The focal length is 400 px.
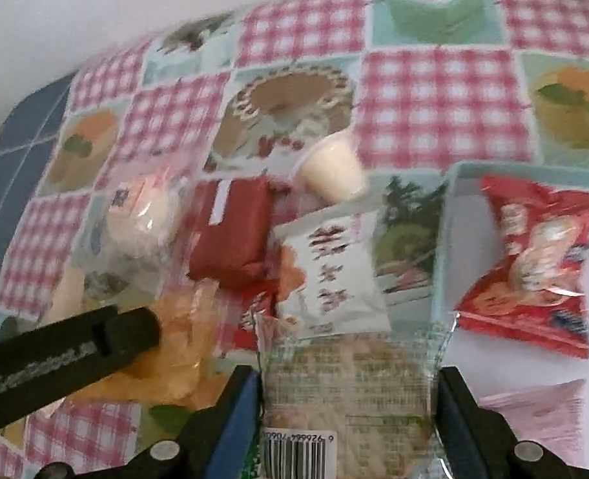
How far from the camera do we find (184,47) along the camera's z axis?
378 mm

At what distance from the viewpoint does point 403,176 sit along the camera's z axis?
24.4 centimetres

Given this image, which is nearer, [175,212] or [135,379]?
[135,379]

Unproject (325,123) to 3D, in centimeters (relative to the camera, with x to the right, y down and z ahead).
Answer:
(2.2, -8.6, 28.6)

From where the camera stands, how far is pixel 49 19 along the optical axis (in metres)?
0.448

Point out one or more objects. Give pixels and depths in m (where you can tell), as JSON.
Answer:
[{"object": "clear-wrapped round rice cracker", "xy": [352, 408]}, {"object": "pink packet", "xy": [540, 408], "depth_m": 0.131}, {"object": "light green tray", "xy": [437, 252]}, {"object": "red packet", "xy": [535, 267], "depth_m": 0.153}]

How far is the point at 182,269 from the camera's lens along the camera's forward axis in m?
0.267

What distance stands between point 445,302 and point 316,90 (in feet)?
0.656

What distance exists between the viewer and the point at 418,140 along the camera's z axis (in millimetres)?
254

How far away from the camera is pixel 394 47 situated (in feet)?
0.978

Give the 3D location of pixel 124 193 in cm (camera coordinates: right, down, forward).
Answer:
(-11.7, -3.3, 25.5)

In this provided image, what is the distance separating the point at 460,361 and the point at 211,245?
155 mm

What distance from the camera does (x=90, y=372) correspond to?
100 mm

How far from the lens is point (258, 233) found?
0.236m

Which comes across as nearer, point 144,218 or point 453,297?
point 453,297

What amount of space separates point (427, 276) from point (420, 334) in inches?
4.07

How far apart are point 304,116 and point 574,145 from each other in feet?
0.654

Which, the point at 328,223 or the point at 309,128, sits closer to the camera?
the point at 328,223
